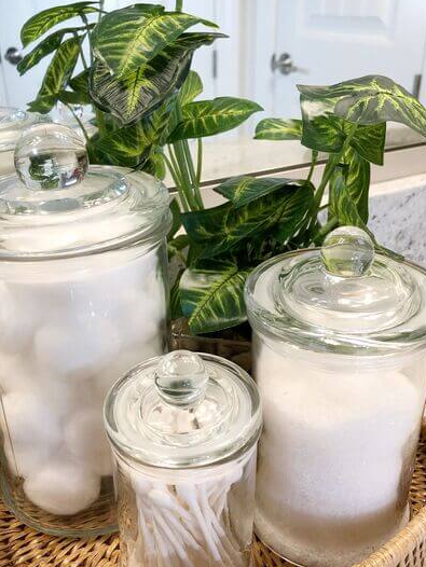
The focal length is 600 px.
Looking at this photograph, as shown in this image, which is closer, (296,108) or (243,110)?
(243,110)

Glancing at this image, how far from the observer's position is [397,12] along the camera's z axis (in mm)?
959

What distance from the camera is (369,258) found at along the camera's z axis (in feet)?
1.11

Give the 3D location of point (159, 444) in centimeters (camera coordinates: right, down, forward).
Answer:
(-3, 8, 29)

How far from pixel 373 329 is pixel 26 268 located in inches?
7.3

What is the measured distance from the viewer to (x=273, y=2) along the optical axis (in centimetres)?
79

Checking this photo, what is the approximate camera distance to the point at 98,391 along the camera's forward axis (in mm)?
356

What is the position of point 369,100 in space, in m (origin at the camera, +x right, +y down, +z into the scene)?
(0.08, -0.10, 0.33)

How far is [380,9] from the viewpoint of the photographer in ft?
3.10

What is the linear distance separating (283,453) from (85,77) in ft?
1.02

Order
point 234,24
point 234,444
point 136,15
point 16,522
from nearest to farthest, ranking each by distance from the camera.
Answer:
point 234,444 < point 136,15 < point 16,522 < point 234,24

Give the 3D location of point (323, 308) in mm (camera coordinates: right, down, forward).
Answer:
(60, 14, 327)

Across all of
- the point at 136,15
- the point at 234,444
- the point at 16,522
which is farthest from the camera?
the point at 16,522

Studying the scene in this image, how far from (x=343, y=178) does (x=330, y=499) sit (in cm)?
21

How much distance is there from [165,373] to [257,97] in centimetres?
55

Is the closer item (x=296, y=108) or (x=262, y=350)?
(x=262, y=350)

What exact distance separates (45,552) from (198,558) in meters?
0.12

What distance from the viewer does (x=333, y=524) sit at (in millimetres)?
356

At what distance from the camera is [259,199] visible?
411 millimetres

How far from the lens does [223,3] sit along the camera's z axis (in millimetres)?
706

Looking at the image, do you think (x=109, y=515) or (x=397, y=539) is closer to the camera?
(x=397, y=539)

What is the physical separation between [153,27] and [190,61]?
0.04 metres

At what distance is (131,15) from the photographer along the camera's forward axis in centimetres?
35
